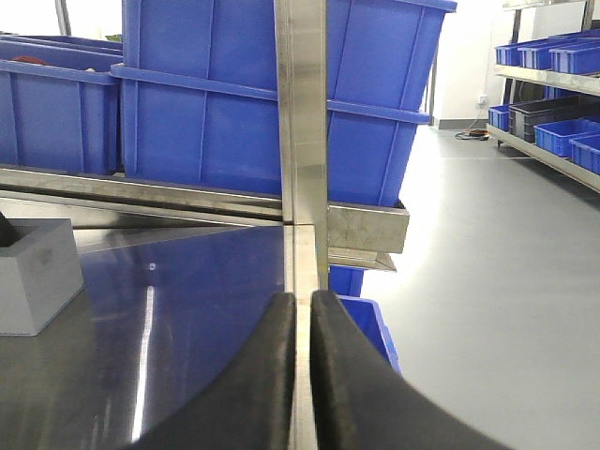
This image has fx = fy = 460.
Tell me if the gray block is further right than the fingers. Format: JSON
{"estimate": false}

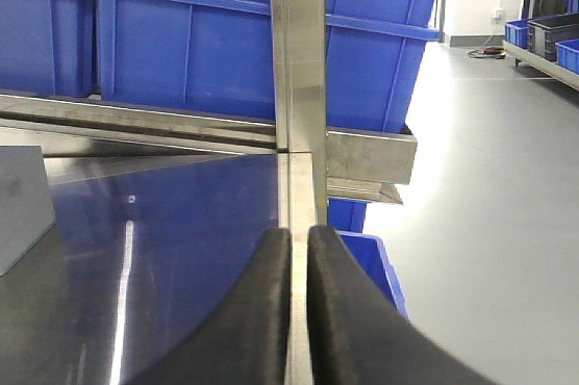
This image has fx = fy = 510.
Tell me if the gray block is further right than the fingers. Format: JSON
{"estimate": false}

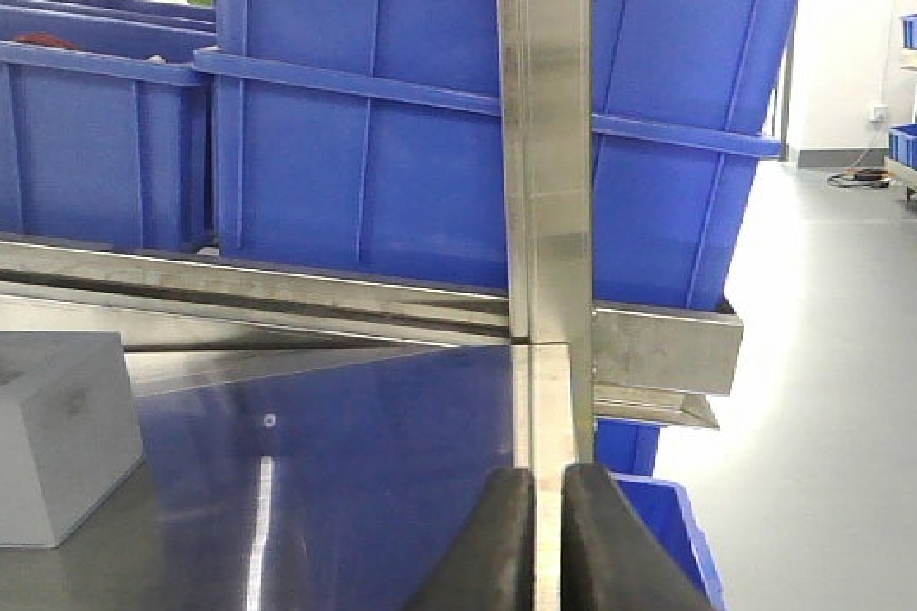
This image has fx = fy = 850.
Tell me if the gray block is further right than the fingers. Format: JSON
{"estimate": false}

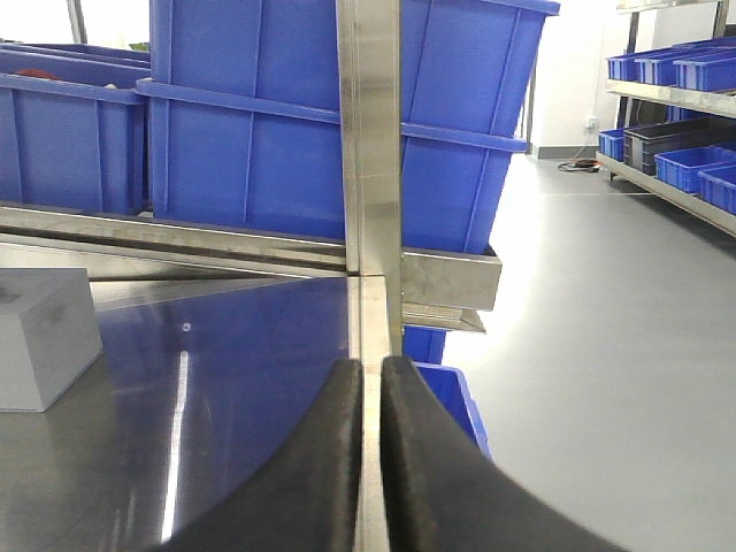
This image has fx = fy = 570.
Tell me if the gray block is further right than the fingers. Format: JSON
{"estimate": false}

